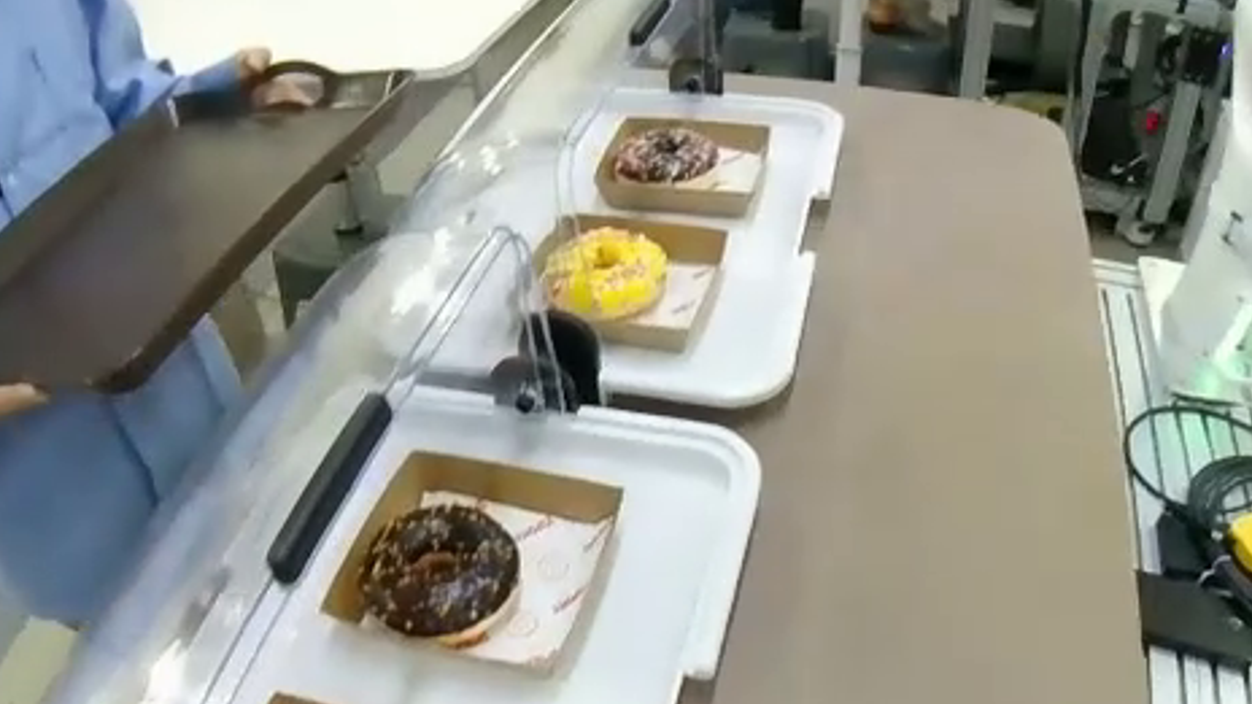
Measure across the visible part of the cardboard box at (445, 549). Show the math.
Real size ≈ 14.5 cm
Edges: (360, 530), (599, 585)
Size in pixels = √((599 − 360)² + (585 − 530)²) = 245 px
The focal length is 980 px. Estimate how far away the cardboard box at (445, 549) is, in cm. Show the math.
Distance from the camera = focal length × real size / size in pixels = 980 × 14.5 / 245 = 58.0 cm
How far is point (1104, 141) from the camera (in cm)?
257.1
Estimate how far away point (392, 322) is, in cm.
43.2
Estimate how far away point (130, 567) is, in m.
0.356
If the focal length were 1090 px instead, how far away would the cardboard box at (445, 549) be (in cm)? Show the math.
Distance from the camera = focal length × real size / size in pixels = 1090 × 14.5 / 245 = 64.5 cm
